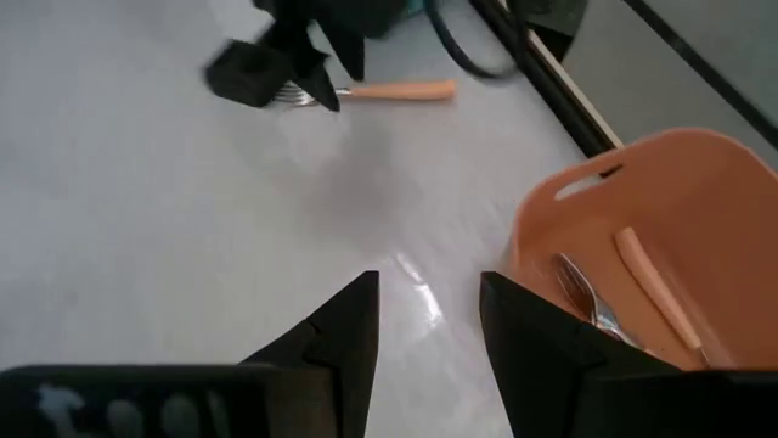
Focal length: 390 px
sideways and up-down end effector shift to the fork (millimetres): 40 right and 41 up
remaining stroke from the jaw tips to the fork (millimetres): 341
